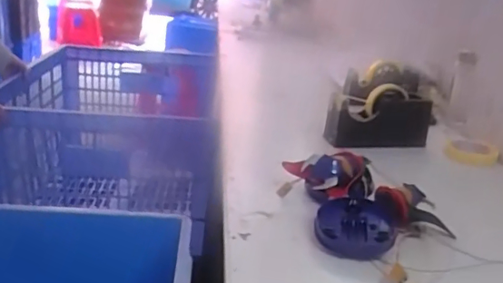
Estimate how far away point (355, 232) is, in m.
0.690
